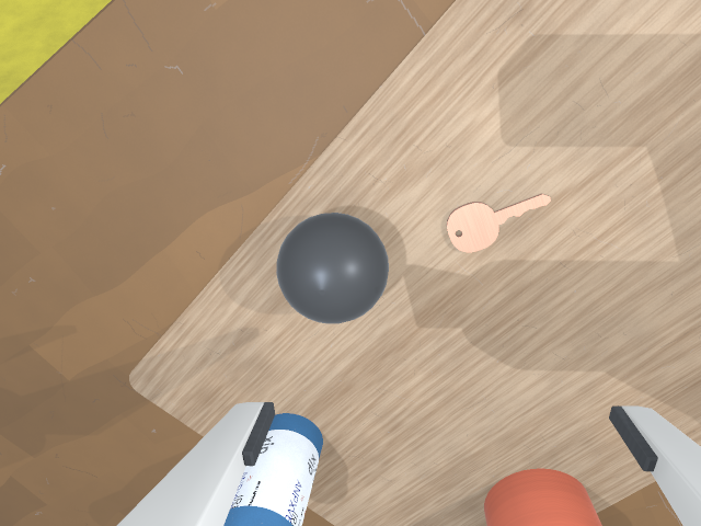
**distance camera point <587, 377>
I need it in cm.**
23.9 cm

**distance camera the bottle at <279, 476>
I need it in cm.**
23.9 cm

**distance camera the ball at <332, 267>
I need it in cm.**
17.7 cm

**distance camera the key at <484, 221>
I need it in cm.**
20.9 cm

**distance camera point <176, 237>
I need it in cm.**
24.6 cm

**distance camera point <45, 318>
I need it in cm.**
28.2 cm

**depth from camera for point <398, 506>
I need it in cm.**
30.5 cm

